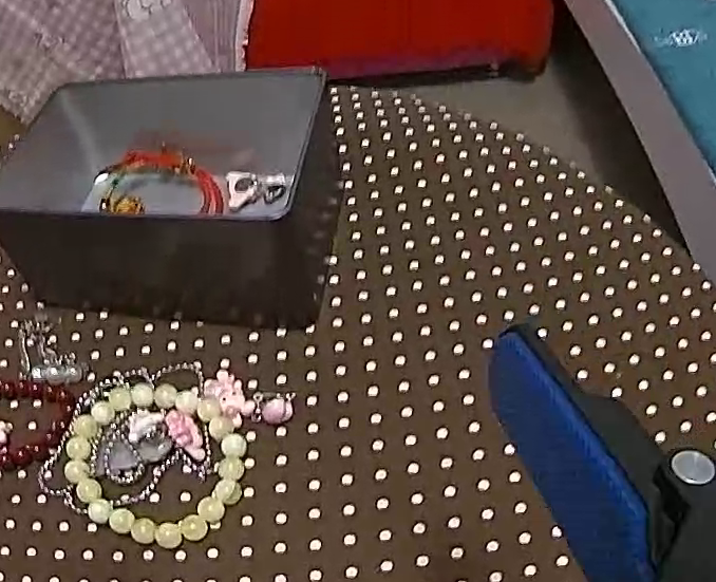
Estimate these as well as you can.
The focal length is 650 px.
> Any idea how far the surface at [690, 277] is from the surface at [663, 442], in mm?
Just about 83 mm.
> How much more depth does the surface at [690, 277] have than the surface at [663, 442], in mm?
by 44 mm
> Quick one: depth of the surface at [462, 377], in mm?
The surface at [462, 377] sits about 256 mm away.
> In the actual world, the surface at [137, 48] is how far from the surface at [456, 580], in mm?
I get 890 mm.
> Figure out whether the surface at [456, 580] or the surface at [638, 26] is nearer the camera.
Closer: the surface at [456, 580]
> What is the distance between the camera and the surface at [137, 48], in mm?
880 mm.
